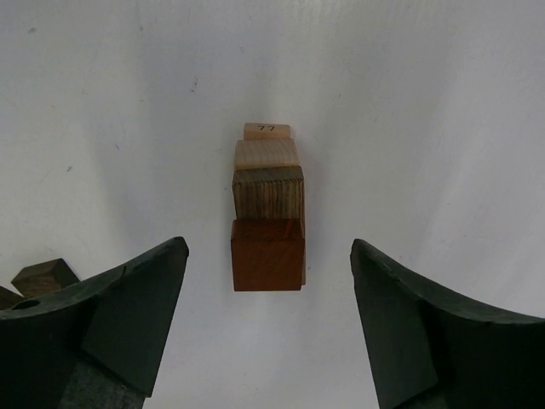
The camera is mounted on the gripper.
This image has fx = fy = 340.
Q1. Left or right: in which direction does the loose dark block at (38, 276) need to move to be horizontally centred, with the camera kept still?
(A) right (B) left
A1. (A) right

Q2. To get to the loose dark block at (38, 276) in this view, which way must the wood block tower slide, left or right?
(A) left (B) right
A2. (A) left

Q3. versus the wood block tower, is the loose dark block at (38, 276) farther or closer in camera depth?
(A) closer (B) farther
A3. (B) farther

